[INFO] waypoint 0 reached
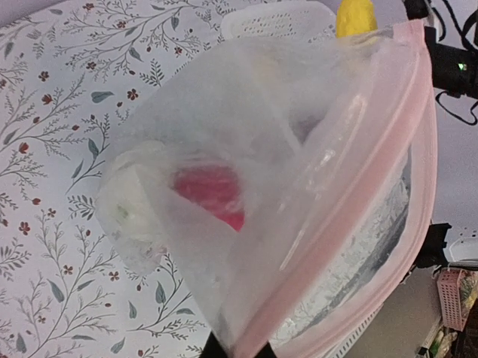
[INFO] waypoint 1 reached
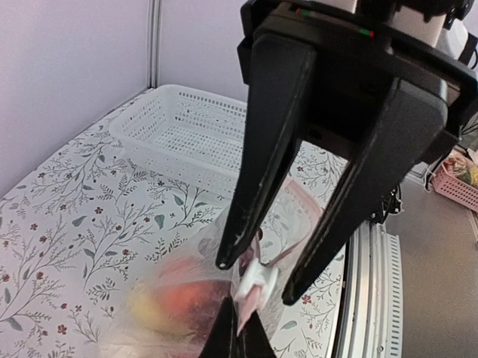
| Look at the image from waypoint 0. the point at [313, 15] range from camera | 15.9 inches |
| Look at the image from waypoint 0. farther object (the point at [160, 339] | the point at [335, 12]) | The point at [335, 12] |
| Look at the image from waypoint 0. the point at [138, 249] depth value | 12.0 inches |
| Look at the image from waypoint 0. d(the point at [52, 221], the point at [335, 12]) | 28.8 inches |
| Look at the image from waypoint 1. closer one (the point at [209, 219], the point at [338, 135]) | The point at [338, 135] |
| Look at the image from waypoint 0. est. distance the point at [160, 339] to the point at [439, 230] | 21.4 inches |
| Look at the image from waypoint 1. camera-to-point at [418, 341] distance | 13.4 inches |
